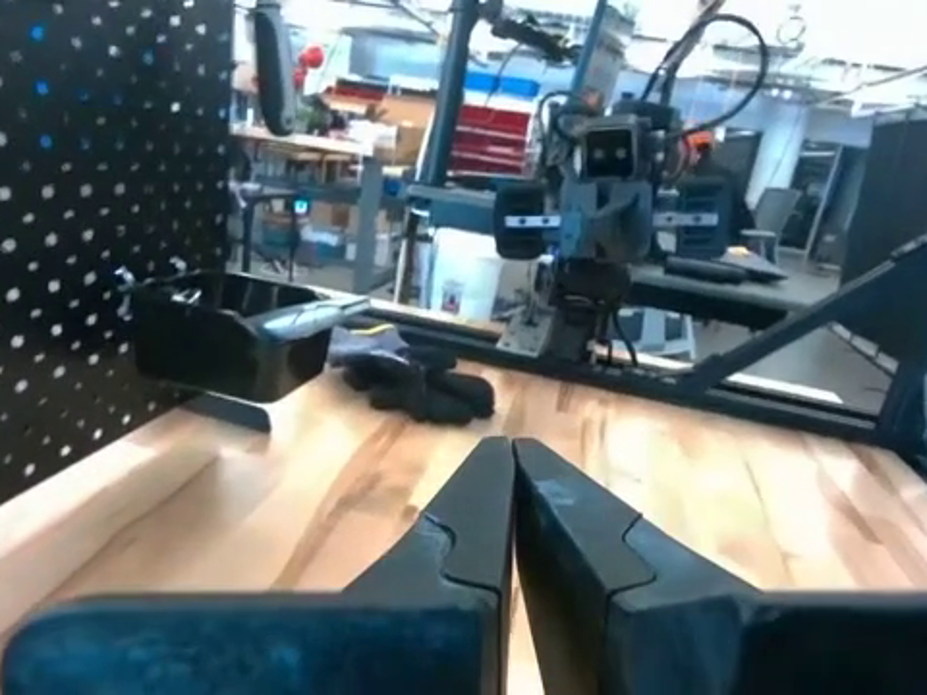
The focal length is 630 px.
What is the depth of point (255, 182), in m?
3.257
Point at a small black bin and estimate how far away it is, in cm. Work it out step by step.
Position in the image: (228, 327)
Opposite edges: (131, 313), (324, 353)
Size in the image = √((324 − 131)² + (353 − 313)²) = 197 px
Physical size ≈ 11.8 cm
Depth = focal length × physical size ÷ size in the image = 630 × 11.8 ÷ 197 = 37.7 cm
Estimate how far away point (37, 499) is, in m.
0.380
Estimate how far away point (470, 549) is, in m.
0.066
